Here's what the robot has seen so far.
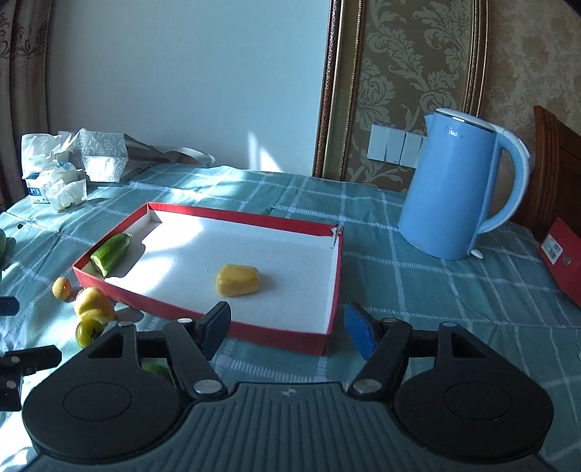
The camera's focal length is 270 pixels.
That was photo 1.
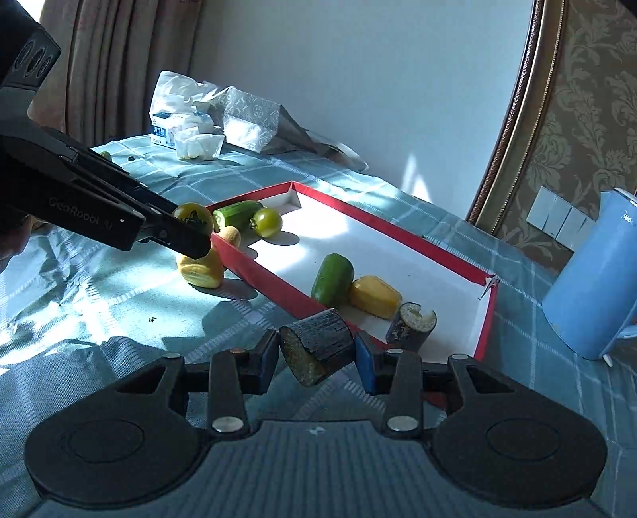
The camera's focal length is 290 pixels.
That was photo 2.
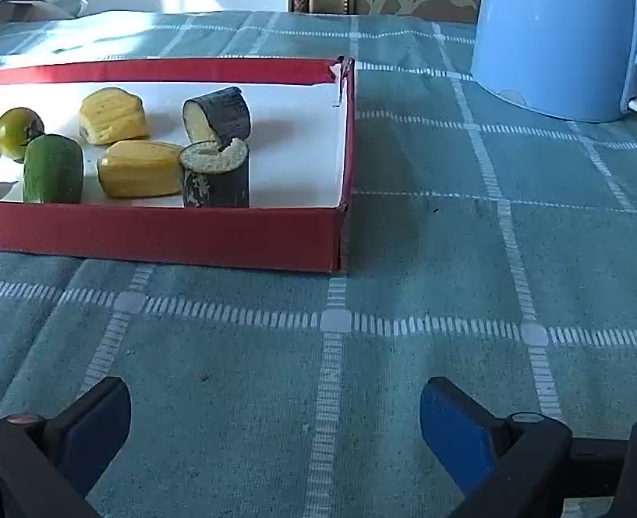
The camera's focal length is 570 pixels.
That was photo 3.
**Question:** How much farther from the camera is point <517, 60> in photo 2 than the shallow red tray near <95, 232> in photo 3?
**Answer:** 18.2 cm

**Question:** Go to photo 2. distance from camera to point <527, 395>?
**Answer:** approx. 5.6 cm

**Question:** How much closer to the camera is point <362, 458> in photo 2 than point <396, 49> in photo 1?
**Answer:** 44.2 cm

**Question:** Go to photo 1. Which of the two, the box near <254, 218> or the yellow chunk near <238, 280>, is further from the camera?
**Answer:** the box

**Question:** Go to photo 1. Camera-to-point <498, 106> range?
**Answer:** approx. 52.3 cm

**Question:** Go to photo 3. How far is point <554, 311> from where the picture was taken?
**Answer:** approx. 25.5 cm

